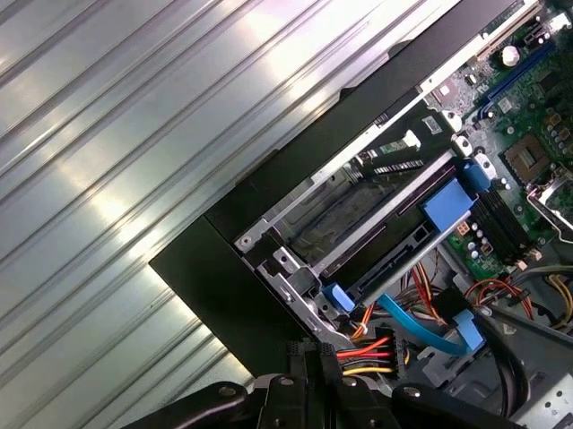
Q1. How far into the scene is the point at (77, 246), counting from the camera?
A1. about 33.0 cm

Q2. i need the depth for the point at (152, 272)
A2. about 34.1 cm

Q3. Tell me how far into the scene the point at (99, 266) sits, measured from the camera.
A3. about 33.4 cm

Q4. How far away from the viewer does the point at (261, 180) sit?
A4. about 17.3 cm

Q5. How far does the point at (180, 237) sit from the point at (47, 159)?
A5. about 23.7 cm

Q6. Guess how far the point at (195, 309) is from the lens.
A6. about 17.2 cm

